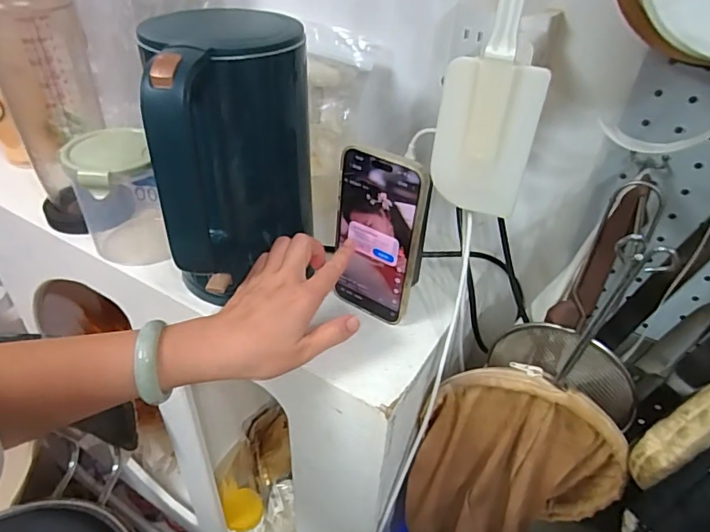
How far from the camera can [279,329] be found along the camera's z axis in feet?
1.244

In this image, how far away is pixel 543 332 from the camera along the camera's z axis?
0.478m

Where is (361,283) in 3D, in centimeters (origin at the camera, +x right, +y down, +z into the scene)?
(0.6, 1.7, 48.0)

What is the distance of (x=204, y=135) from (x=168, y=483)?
0.838 m

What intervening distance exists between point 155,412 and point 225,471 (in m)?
0.165

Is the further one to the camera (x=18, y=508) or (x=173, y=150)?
(x=18, y=508)

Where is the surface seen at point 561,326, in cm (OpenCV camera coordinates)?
(19.3, 5.6, 46.5)

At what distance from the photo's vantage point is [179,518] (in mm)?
979

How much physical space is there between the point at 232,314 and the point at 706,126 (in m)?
0.406

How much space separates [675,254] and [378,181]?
287 mm

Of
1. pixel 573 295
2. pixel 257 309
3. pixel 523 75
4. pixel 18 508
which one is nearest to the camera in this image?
pixel 523 75

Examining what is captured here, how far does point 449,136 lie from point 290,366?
211mm

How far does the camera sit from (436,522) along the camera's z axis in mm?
526

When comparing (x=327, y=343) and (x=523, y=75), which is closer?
(x=523, y=75)

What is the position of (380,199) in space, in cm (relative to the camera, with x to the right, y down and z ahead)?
(2.2, -5.6, 42.0)

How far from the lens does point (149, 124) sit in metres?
0.331

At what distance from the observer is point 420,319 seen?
48.9 centimetres

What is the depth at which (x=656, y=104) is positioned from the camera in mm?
409

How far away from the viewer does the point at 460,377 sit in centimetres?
46.0

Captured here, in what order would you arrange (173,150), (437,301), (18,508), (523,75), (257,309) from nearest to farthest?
1. (523,75)
2. (173,150)
3. (257,309)
4. (437,301)
5. (18,508)

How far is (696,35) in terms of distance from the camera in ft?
0.846

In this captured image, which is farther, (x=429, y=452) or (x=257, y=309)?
(x=429, y=452)

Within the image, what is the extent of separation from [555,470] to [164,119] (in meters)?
0.439
